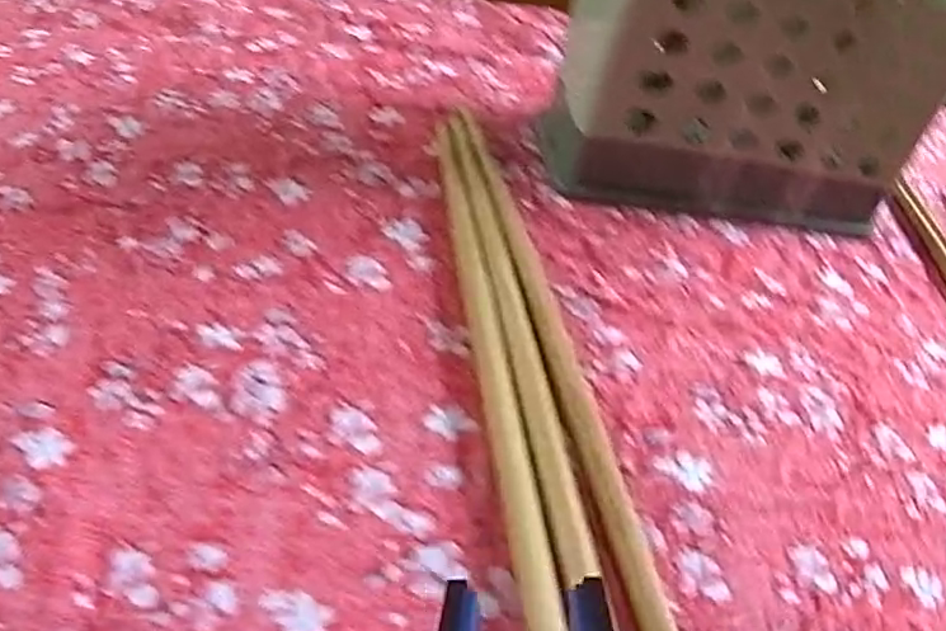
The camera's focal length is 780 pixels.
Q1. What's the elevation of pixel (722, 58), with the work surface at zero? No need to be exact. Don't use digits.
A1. six centimetres

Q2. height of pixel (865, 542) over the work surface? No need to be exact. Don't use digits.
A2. zero centimetres

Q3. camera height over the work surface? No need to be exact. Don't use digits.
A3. fourteen centimetres

